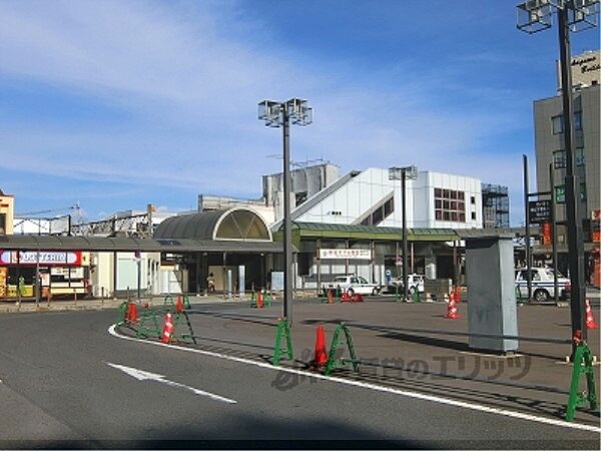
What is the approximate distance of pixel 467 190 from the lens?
2997 inches

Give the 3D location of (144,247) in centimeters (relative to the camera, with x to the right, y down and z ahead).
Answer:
(-1023, 141, 4428)

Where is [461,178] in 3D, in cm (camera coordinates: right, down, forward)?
(1794, -520, 7525)

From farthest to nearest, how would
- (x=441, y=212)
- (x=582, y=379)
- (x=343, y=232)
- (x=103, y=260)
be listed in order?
(x=441, y=212)
(x=343, y=232)
(x=103, y=260)
(x=582, y=379)

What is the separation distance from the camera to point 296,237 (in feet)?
184

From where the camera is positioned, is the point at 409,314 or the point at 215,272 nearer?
the point at 409,314

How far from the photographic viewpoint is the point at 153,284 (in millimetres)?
51750

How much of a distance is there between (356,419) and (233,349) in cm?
824

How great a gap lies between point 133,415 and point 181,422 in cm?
76

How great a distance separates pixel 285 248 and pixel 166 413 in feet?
42.5

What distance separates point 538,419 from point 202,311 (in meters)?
24.7

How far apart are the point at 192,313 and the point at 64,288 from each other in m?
18.5

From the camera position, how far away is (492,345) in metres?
14.0

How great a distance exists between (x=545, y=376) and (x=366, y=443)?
5.37 meters

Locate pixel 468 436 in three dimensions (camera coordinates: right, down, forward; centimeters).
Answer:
(182, 229, 734)

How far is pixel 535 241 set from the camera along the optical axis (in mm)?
69875

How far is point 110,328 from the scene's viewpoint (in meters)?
22.8

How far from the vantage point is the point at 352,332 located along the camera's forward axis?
19.5 m

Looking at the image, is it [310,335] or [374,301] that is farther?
[374,301]

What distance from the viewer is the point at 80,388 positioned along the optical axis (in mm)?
10562

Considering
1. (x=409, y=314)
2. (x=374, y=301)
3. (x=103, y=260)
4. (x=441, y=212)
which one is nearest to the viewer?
(x=409, y=314)

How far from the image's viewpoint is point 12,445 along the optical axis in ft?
23.0

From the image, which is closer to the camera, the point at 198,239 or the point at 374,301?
the point at 374,301
